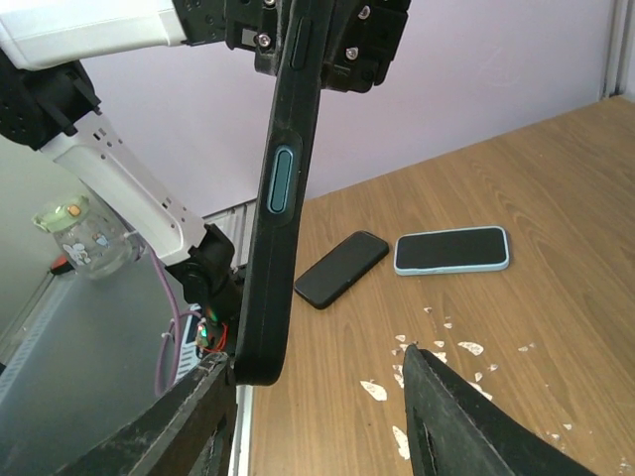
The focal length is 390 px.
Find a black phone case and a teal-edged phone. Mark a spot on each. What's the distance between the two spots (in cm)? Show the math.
Black phone case: pixel (320, 304), depth ≈ 55.1 cm
Teal-edged phone: pixel (461, 250), depth ≈ 53.4 cm
Offset across the image ≈ 20.9 cm
Depth offset = 55.1 - 53.4 = 1.7 cm
Distance = √(offset across the image² + depth offset²) = √(20.9² + 1.7²) = 21.0 cm
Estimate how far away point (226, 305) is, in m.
0.565
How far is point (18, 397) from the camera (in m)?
0.634
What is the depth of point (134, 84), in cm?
69.1
